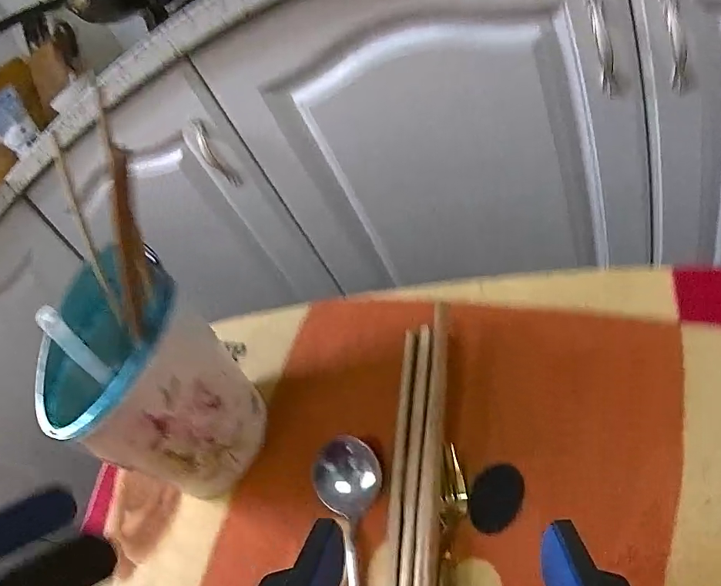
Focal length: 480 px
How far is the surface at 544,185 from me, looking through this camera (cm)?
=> Approx. 49.9 cm
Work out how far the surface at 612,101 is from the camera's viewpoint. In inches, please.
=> Approx. 15.8 in
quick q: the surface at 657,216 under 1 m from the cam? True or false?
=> True
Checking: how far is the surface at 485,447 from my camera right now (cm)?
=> Approx. 22.4 cm
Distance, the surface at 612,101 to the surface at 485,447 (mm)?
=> Approx. 377 mm
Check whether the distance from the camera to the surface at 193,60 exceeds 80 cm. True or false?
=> False
